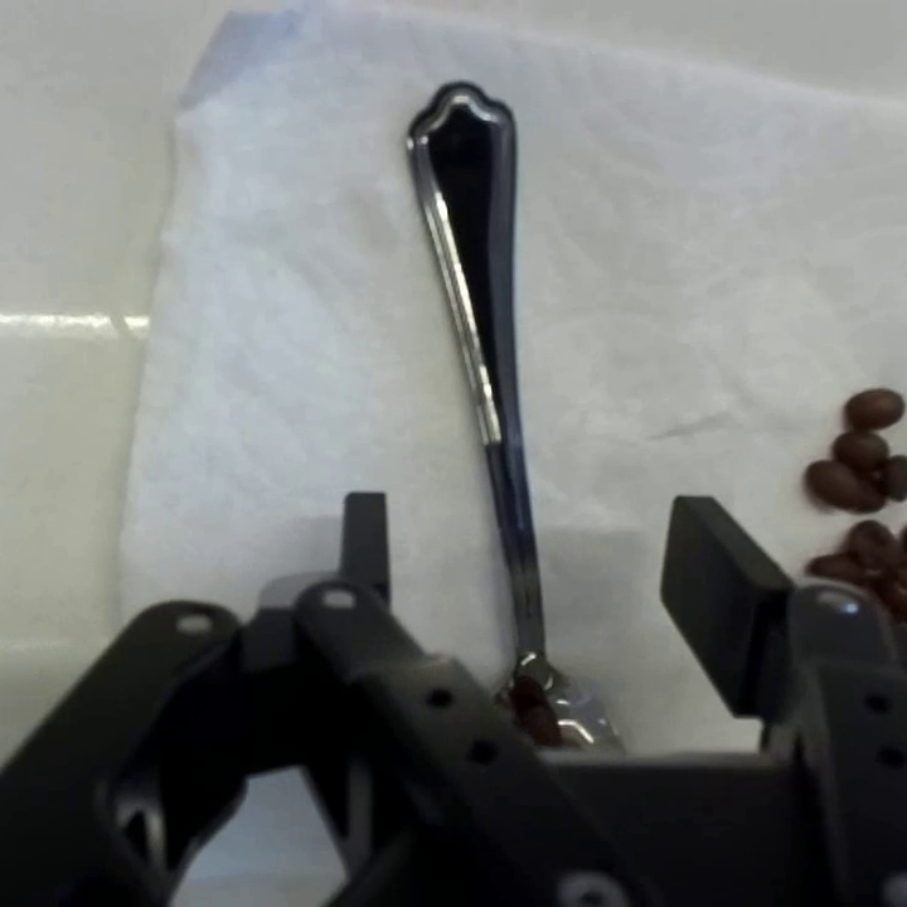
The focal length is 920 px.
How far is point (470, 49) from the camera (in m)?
0.17
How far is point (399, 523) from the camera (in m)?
0.19
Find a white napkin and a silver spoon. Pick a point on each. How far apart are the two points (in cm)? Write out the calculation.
White napkin: pixel (800, 243), depth ≈ 17.8 cm
Silver spoon: pixel (465, 136), depth ≈ 16.8 cm
Gap across the image ≈ 6.8 cm
Depth gap = 17.8 − 16.8 = 1.0 cm
Distance = √(gap across the image² + depth gap²) = √(6.8² + 1.0²) = 6.9 cm
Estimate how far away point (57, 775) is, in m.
0.09
